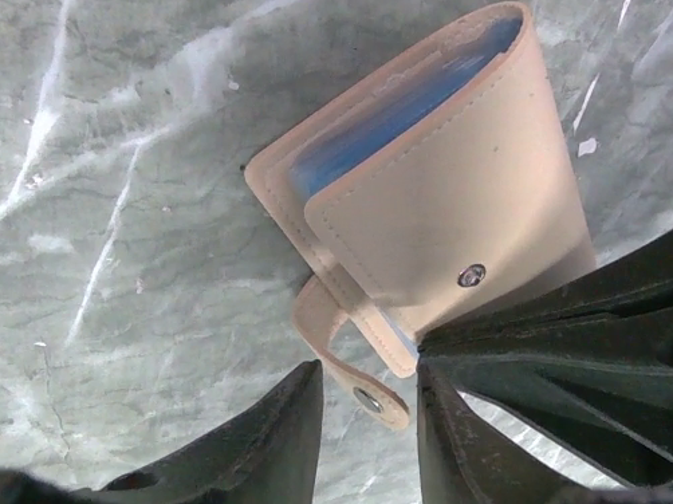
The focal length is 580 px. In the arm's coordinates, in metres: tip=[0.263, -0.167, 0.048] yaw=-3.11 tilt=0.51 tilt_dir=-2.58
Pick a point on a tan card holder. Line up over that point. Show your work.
Tan card holder: pixel (439, 235)
Going straight down, the gripper lands at: (323, 303)
Gap right in the picture ~ 0.026 m
Gap up in the picture ~ 0.029 m
Picture right, in the arm's axes = (cos(yaw), sin(yaw)) = (cos(-3.11), sin(-3.11)) = (-1.000, -0.032)
Picture up, in the arm's axes = (-sin(yaw), cos(yaw)) = (0.032, -1.000)
Move = gap right * picture right + gap up * picture up = 0.026 * (-1.000, -0.032) + 0.029 * (0.032, -1.000) = (-0.025, -0.030) m
Target = tip + move = (0.263, -0.167) + (-0.025, -0.030) = (0.238, -0.197) m
Distance to move = sqrt((-0.025)**2 + (-0.030)**2) = 0.039 m
Lined up to begin with (within 0.02 m)? 0.039 >= 0.02, so no
